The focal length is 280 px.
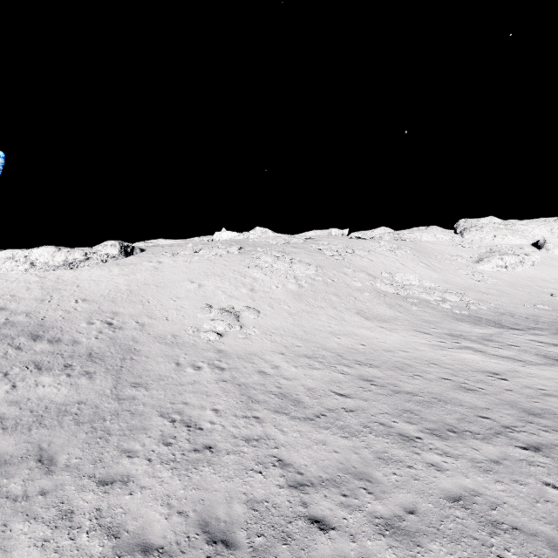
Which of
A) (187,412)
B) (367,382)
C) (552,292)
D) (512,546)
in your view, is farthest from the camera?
(552,292)

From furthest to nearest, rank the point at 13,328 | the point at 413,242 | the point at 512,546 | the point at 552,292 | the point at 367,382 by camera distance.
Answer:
the point at 413,242, the point at 552,292, the point at 13,328, the point at 367,382, the point at 512,546

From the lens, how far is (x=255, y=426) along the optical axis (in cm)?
993

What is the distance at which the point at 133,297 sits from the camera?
22.2 metres

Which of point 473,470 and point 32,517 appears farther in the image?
point 473,470

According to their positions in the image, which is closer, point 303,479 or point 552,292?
point 303,479

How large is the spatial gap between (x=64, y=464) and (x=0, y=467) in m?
1.62

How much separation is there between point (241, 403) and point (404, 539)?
670 cm

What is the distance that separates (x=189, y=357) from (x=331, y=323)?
10.2 metres

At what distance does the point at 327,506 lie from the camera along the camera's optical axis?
23.1ft

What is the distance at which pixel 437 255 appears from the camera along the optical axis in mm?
44000

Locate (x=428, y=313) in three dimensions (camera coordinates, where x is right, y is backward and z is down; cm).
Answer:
(1283, -2394, 295)

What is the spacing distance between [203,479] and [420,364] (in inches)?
492

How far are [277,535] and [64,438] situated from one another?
24.2ft

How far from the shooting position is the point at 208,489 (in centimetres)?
740

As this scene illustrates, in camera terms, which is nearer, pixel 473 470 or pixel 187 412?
pixel 473 470

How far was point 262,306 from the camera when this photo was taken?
2206 centimetres

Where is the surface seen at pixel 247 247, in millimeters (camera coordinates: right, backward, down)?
(-4299, -37688, -4299)

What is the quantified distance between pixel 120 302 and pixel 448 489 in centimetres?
2201

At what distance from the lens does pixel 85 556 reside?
5.75 m

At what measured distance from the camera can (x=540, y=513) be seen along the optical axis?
6.95 m

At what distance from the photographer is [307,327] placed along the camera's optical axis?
1958 centimetres

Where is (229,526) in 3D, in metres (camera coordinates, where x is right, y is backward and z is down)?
(-1.14, -6.48, 5.74)
